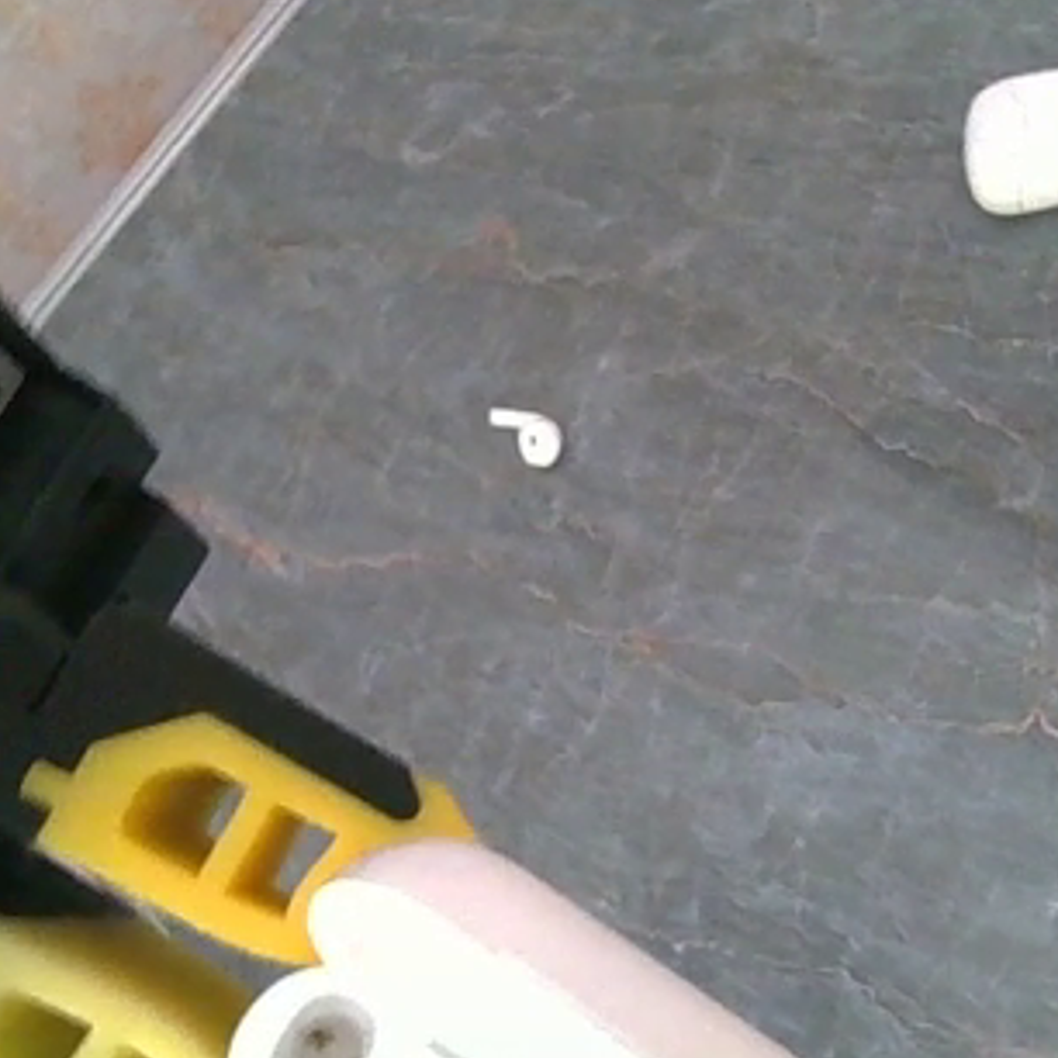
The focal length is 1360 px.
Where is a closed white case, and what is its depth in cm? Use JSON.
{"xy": [1042, 136], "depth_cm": 41.0}
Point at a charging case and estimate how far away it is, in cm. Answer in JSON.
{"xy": [565, 1011], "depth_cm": 12.3}
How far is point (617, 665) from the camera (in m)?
0.439
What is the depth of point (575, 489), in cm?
46.4
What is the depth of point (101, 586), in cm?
17.3
